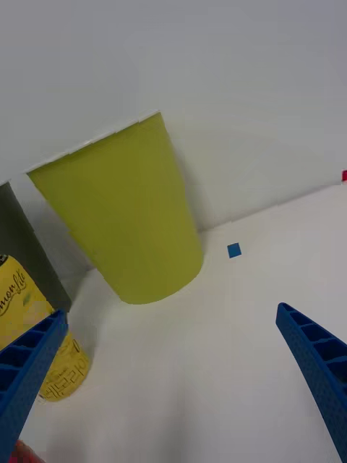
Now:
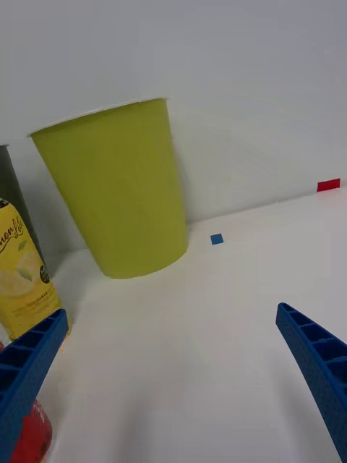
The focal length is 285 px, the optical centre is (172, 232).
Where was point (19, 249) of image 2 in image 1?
[24, 304]
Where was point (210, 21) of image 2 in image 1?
[201, 11]
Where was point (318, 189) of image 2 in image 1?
[343, 179]
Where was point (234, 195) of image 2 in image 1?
[250, 196]
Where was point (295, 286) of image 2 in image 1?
[322, 311]
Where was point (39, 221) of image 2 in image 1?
[53, 244]
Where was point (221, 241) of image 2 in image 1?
[239, 252]
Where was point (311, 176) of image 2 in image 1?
[333, 166]
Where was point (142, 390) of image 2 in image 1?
[162, 450]
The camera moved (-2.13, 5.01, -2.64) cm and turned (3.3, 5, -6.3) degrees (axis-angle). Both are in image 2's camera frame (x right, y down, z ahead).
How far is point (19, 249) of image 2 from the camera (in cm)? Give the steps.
Same point in image 1: (24, 304)
Lens distortion: small
With the camera's turn undone = (24, 304) rotated by (-3.3, -5, 6.3) degrees = (-20, 307)
Shift in y = 307 - 249 = 58 px
Pixels from centre = 307 - 232 = 75 px
Depth = (focal length · move down - pixels from centre · move ahead) / shift = (285 · 5.01 - 75 · (-2.64)) / 58 = (1427.85 - (-198)) / 58 = 1625.85 / 58 = 28.0 cm
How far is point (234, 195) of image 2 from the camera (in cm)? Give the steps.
Same point in image 1: (250, 196)
Lens distortion: small
With the camera's turn undone = (250, 196) rotated by (-3.3, -5, 6.3) degrees = (226, 220)
Shift in y = 220 - 195 = 25 px
Pixels from centre = 220 - 232 = -12 px
Depth = (focal length · move down - pixels from centre · move ahead) / shift = (285 · 5.01 - (-12) · (-2.64)) / 25 = (1427.85 - 31.68) / 25 = 1396.17 / 25 = 55.8 cm
